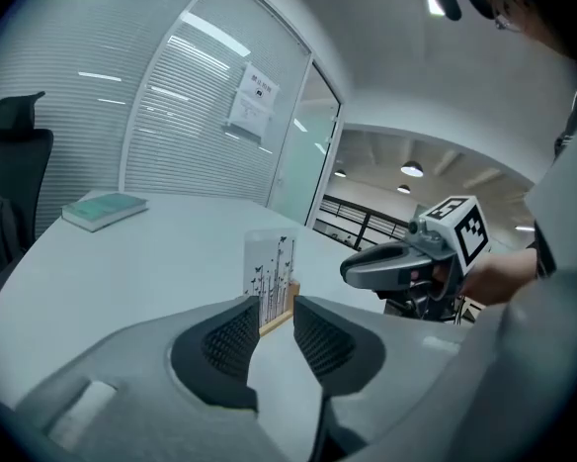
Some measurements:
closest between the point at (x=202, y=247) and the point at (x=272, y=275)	The point at (x=272, y=275)
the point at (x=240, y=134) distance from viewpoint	92 centimeters
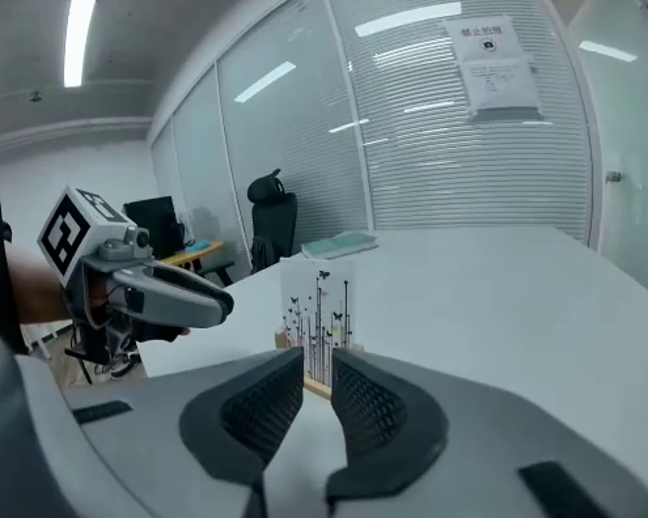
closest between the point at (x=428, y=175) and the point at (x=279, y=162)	The point at (x=428, y=175)
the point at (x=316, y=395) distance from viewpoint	20 centimeters
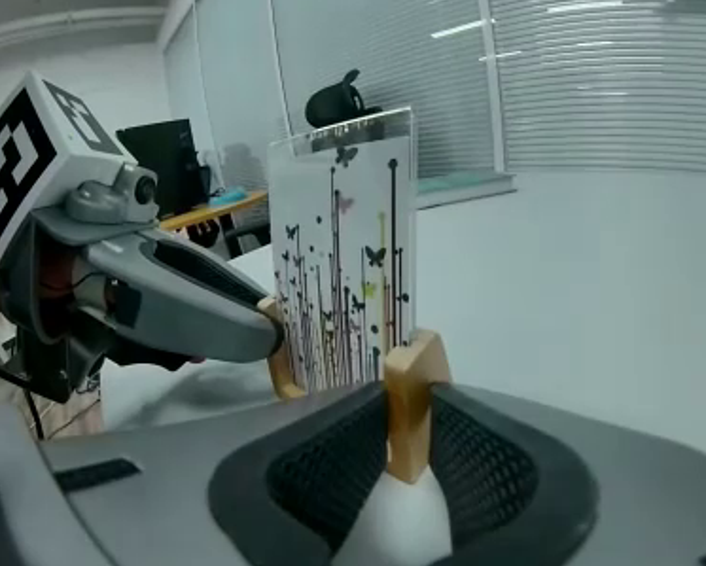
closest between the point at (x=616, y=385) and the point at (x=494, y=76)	The point at (x=616, y=385)
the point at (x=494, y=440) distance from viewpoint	7 centimeters
